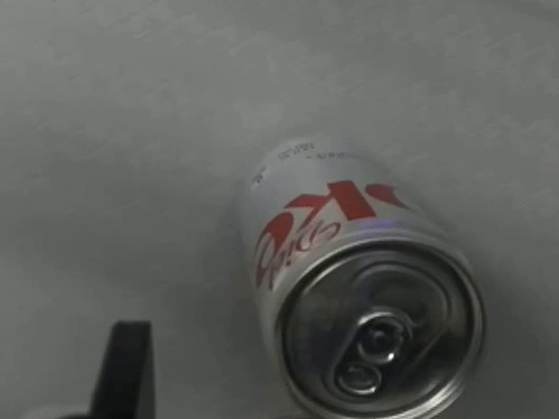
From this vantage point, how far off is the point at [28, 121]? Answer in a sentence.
Its depth is about 27.9 cm.
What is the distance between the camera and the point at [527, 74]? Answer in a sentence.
The point at [527, 74] sits about 29.5 cm away.
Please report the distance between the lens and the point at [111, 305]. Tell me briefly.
Close to 30.4 cm.
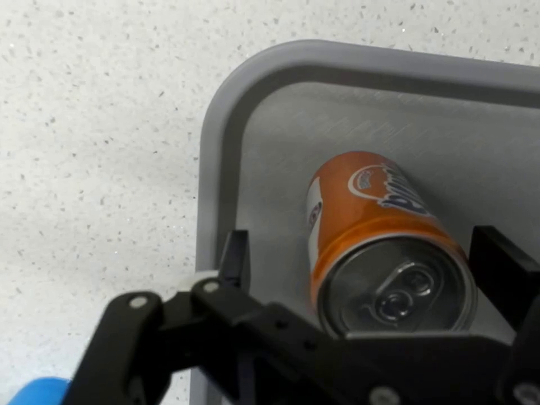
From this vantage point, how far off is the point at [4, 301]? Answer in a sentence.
Its depth is about 27.9 cm.
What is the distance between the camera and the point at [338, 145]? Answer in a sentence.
The point at [338, 145] sits about 22.5 cm away.
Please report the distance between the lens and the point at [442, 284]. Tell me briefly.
Close to 13.4 cm.
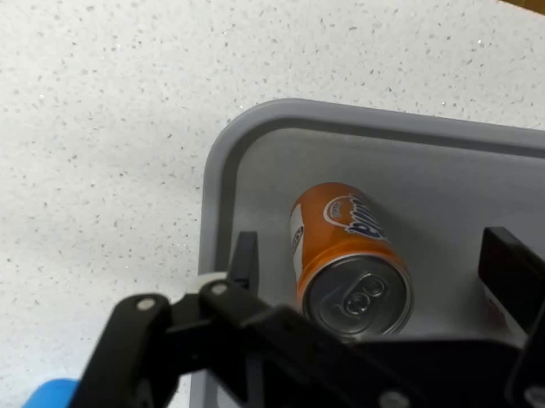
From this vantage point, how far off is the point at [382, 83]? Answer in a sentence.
Its depth is about 26.2 cm.
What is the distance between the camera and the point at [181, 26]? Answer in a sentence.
The point at [181, 26] sits about 25.1 cm away.
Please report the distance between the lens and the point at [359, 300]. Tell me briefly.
Close to 19.3 cm.
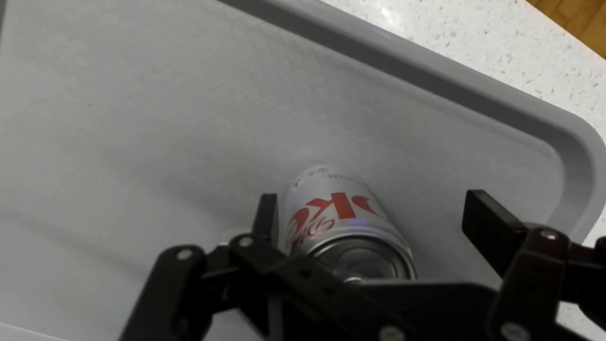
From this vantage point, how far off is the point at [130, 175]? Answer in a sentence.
Its depth is about 22.8 cm.
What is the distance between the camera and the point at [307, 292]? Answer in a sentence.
The point at [307, 292] sits about 8.2 cm away.
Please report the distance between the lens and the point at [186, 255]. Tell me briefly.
Close to 10.6 cm.
